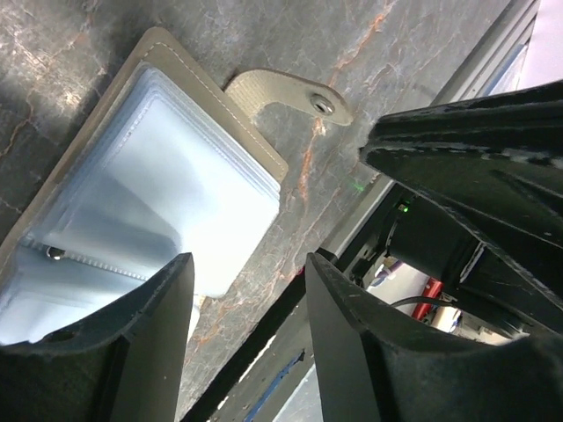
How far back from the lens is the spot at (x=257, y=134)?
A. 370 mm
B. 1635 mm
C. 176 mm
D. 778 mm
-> C.
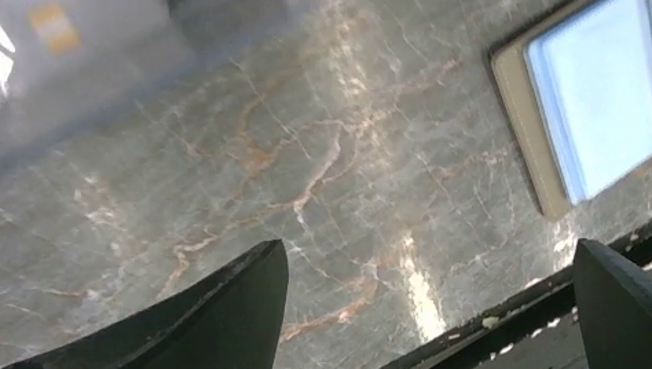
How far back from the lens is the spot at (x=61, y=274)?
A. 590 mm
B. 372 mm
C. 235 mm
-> C.
